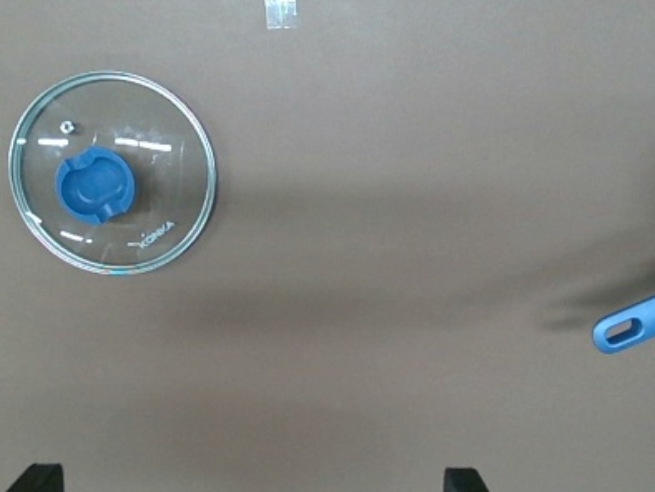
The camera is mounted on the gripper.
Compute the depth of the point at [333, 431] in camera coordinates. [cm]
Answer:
60.4 centimeters
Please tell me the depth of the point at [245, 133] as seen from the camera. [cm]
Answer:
53.1 centimeters
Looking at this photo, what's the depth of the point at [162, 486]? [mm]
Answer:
612 millimeters
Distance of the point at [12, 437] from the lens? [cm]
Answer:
59.2 centimeters
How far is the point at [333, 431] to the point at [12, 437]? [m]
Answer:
0.302 meters
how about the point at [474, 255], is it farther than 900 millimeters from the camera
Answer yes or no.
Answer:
no
